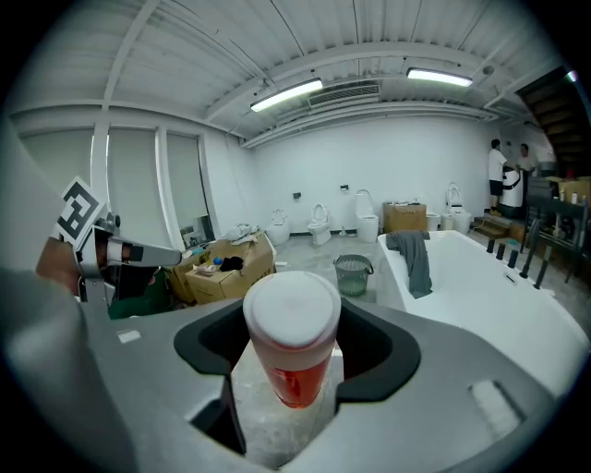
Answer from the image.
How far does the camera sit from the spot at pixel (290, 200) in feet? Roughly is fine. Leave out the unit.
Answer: 11
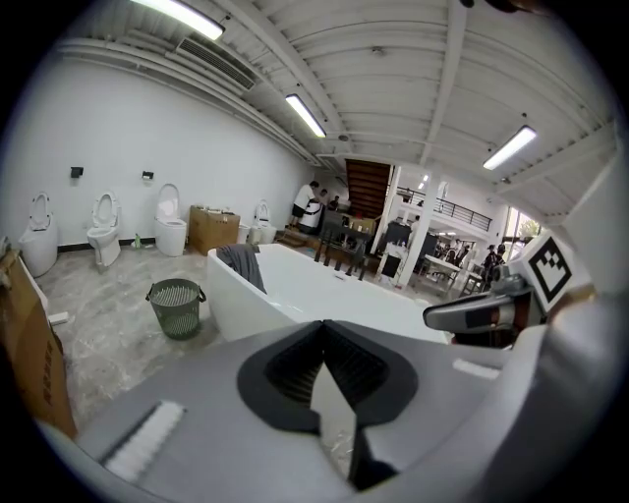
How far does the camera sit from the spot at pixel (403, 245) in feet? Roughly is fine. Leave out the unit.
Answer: 9
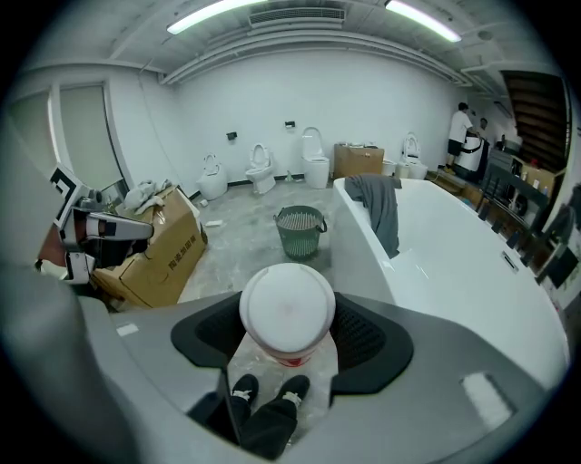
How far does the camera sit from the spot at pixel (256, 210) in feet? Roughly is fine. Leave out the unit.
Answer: 6
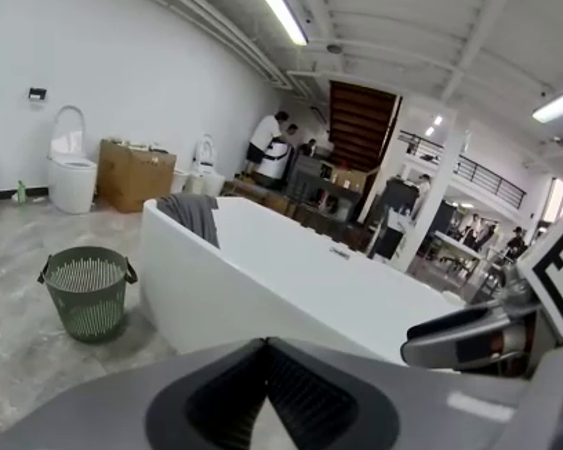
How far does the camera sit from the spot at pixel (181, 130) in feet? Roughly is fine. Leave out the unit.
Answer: 9
